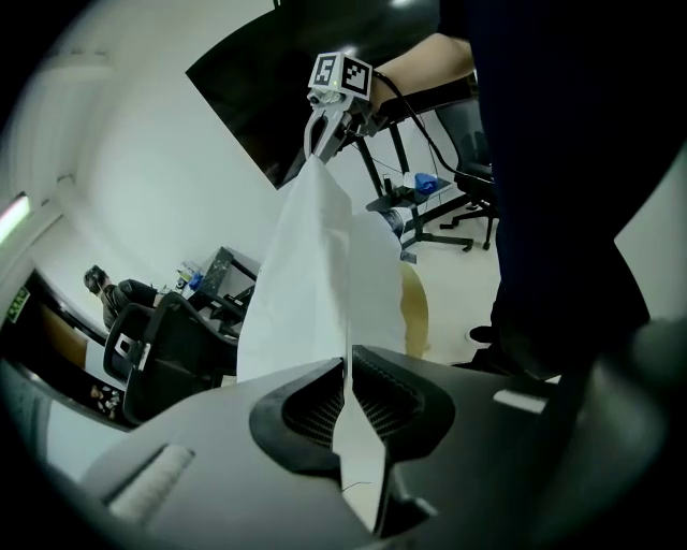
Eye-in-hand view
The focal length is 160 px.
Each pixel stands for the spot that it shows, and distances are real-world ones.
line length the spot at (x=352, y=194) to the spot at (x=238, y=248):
1.11m.
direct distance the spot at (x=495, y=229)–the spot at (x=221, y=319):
2.84m.
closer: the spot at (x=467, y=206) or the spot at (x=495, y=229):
The spot at (x=495, y=229).
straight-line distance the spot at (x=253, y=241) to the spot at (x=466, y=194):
2.06m.
